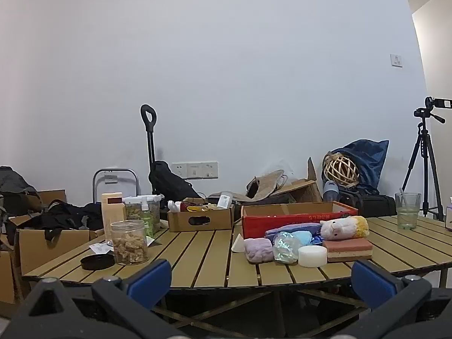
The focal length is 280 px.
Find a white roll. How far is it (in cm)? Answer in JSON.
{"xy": [312, 255], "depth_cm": 53.8}
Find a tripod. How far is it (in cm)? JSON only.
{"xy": [423, 141], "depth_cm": 130.5}
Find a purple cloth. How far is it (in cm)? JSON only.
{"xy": [314, 228], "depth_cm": 68.2}
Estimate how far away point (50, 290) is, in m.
0.072
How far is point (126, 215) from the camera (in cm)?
84.5
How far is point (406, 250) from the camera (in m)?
0.577
